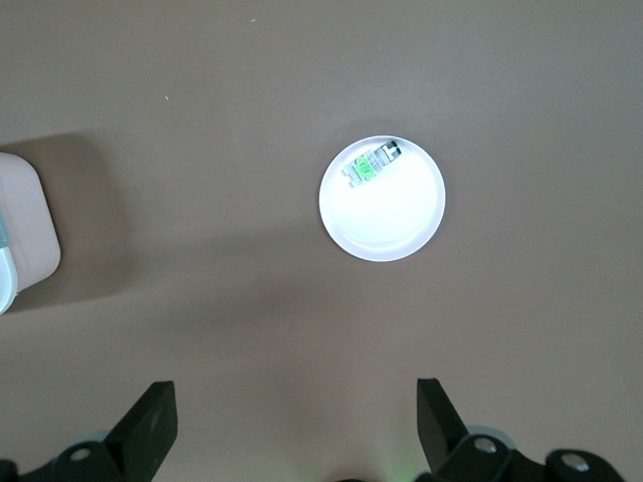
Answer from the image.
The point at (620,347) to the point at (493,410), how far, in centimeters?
Approx. 22.5 cm
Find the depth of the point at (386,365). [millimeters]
Approx. 667 mm
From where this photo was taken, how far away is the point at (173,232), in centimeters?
Approx. 63.7 cm
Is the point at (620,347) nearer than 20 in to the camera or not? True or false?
False
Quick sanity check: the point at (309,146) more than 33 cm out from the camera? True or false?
True
